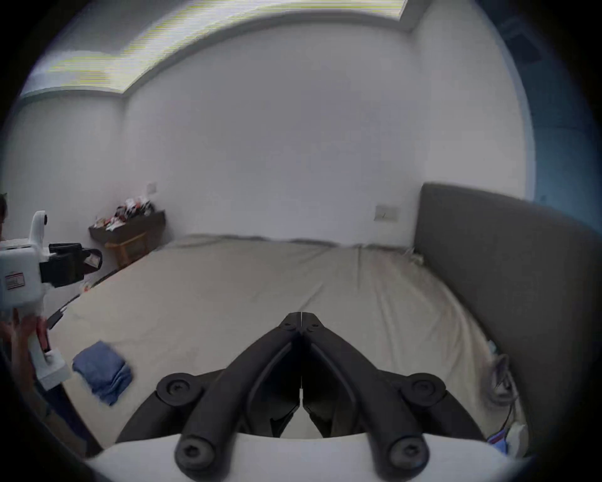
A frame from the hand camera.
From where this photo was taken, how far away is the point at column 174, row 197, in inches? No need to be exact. 54
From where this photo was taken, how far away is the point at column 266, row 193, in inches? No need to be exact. 50
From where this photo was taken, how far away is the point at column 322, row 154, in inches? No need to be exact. 44
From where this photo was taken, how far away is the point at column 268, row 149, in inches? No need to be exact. 45
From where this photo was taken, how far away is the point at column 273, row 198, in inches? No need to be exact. 50
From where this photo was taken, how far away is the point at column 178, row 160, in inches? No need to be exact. 49
